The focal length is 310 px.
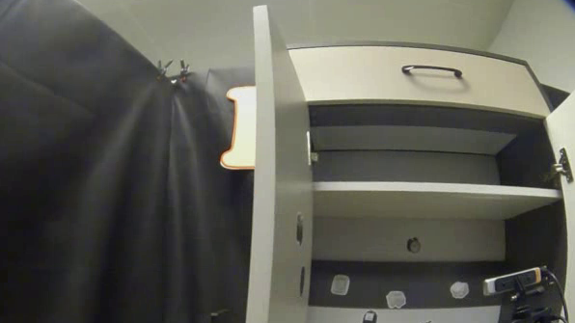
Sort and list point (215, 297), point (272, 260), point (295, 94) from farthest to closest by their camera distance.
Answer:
point (215, 297), point (295, 94), point (272, 260)

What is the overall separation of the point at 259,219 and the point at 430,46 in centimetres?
56.9

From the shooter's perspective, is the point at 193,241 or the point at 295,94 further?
the point at 193,241

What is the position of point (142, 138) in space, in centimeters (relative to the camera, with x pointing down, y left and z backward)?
(-9.4, 42.1, -84.6)

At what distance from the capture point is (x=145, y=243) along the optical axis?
2.558 feet

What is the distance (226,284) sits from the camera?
0.924 m

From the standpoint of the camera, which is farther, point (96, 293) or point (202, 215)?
point (202, 215)

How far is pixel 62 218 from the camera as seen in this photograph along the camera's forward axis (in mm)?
470

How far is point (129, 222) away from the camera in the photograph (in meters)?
0.717

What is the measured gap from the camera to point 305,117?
48.7 cm

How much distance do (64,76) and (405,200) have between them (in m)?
0.715

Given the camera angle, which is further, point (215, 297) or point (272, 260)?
point (215, 297)

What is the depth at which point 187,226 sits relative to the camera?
96.9 cm

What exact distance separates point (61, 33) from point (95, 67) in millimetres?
148

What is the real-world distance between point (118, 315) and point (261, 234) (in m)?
0.648

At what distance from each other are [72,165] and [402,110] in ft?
2.136

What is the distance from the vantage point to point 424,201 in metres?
0.527

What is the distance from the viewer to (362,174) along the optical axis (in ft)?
2.491

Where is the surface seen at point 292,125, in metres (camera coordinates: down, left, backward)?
(-0.044, -0.007, -0.332)

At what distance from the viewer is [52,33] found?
0.464 meters

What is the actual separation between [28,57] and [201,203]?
764mm

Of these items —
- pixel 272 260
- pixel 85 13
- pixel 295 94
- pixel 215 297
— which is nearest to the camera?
pixel 272 260

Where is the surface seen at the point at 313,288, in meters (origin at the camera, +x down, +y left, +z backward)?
(0.359, -0.078, -0.724)
